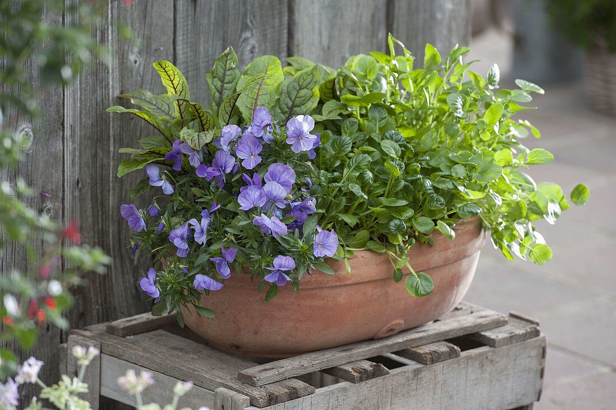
Q1. How much length does the wooden crate have?
A1. 55 centimetres.

Q2. What's the z-distance of the wooden crate from the camera?
A2. 134 centimetres.

